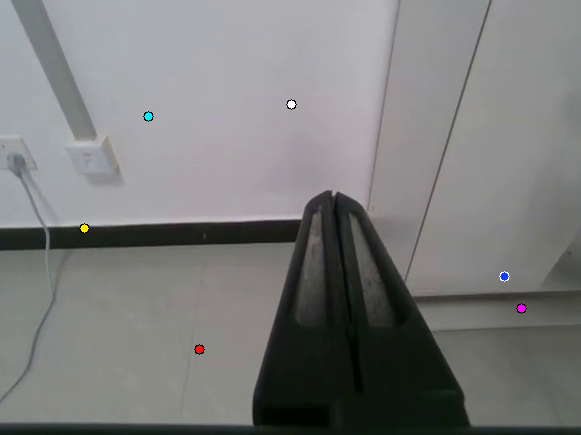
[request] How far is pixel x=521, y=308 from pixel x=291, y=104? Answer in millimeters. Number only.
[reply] 551
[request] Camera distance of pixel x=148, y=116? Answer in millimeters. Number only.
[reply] 619
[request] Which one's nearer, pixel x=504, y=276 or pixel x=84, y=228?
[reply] pixel x=504, y=276
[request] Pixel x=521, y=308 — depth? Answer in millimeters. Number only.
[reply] 700
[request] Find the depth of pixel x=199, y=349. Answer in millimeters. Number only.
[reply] 653
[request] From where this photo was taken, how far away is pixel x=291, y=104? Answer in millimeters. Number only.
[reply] 614
